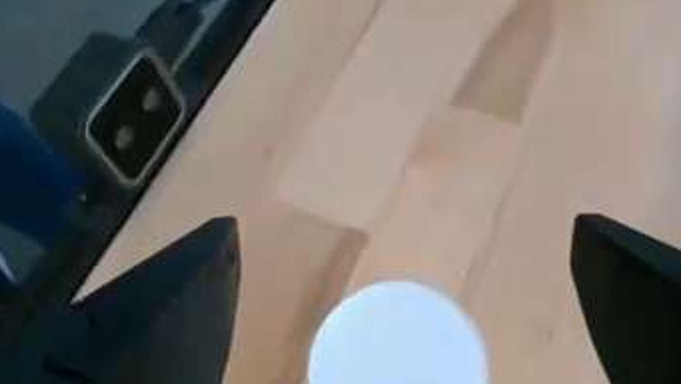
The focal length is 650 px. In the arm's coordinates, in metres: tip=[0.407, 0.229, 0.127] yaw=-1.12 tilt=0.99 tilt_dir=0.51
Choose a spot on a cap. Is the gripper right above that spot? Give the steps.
Cap: pixel (400, 375)
Going straight down, the gripper lands at: (418, 352)
Gap right in the image ≈ -0.005 m
Gap up in the image ≈ -0.005 m
Image right, in the arm's axes = (cos(yaw), sin(yaw)) = (cos(-1.12), sin(-1.12)) = (0.436, -0.900)
Image up, in the arm's axes = (-sin(yaw), cos(yaw)) = (0.900, 0.436)
Move = gap right * image right + gap up * image up = -0.005 * (0.436, -0.900) + (-0.005) * (0.900, 0.436) = (-0.007, 0.002) m
Target = tip + move = (0.407, 0.229) + (-0.007, 0.002) = (0.400, 0.231) m
Length of the move = sqrt((-0.007)^2 + 0.002^2) = 0.007 m
Lined up (within 0.02 m)? 0.007 < 0.02, so yes
